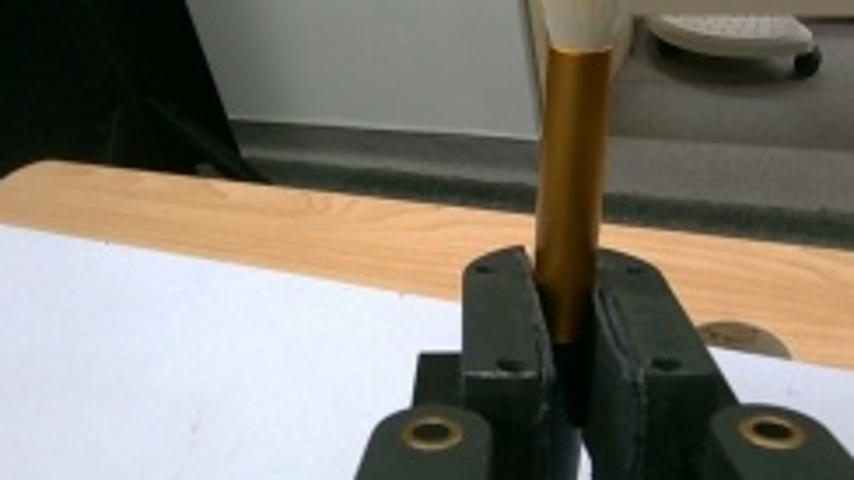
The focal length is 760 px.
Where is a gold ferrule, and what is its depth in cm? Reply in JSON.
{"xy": [575, 117], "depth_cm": 8.9}
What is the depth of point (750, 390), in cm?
28.1
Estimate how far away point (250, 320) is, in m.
0.36
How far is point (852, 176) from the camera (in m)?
1.41
